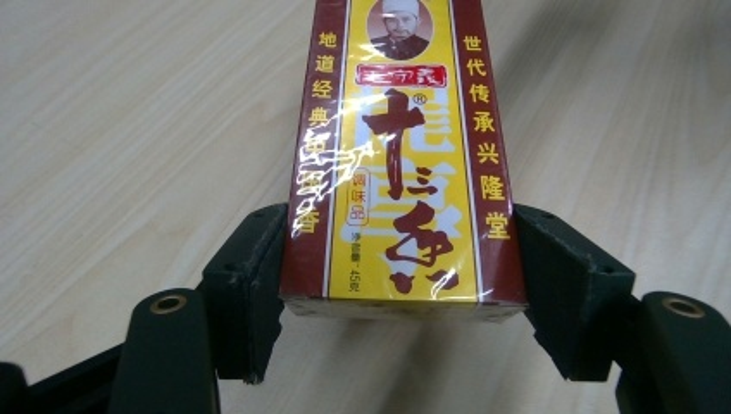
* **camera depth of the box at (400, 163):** 87 millimetres
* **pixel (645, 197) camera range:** 149 millimetres
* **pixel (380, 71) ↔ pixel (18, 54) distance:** 260 millimetres
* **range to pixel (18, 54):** 229 millimetres
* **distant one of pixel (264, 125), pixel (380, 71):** Pixel (264, 125)
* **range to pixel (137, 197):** 171 millimetres
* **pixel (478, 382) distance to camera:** 123 millimetres
